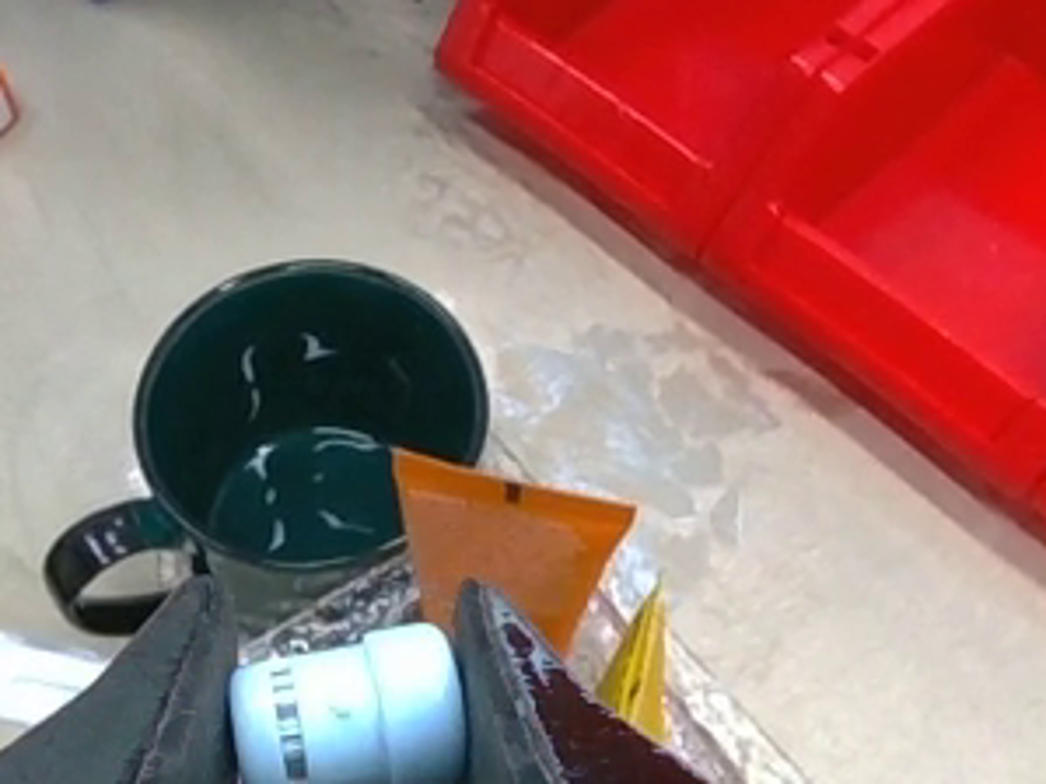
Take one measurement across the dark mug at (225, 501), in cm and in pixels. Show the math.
Physical size ≈ 12.3 cm
Endpoints: (110, 632), (414, 289)
Size in the image = √((414 - 110)² + (632 - 289)²) = 458 px
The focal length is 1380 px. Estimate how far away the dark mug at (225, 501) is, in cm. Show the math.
Distance = focal length · physical size / size in the image = 1380 · 12.3 / 458 = 37.1 cm
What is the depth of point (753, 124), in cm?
41.5
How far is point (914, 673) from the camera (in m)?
0.40
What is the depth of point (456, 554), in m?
0.28
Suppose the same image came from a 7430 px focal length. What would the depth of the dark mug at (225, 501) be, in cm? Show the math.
Distance = focal length · physical size / size in the image = 7430 · 12.3 / 458 = 199.5 cm
